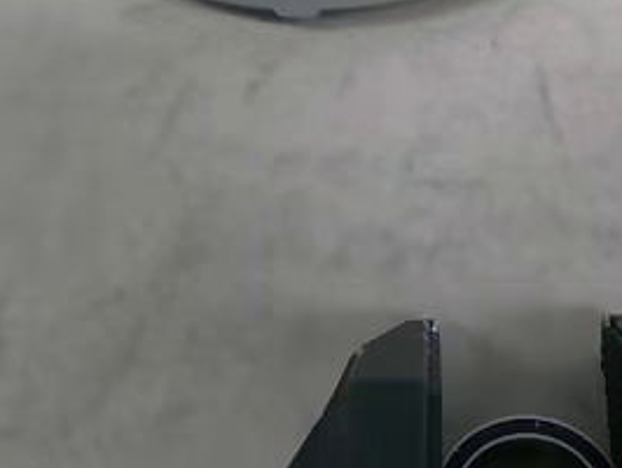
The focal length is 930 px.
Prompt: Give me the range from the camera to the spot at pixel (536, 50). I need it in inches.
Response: Around 4.9 inches

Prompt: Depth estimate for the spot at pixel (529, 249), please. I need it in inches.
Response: Around 4.3 inches

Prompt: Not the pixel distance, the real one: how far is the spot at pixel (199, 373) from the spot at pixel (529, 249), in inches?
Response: Around 1.6 inches

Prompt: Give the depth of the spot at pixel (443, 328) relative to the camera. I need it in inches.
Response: Around 4.1 inches

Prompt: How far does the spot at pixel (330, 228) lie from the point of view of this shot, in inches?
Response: Around 4.5 inches

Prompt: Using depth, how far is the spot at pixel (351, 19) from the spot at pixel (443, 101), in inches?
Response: Around 0.8 inches

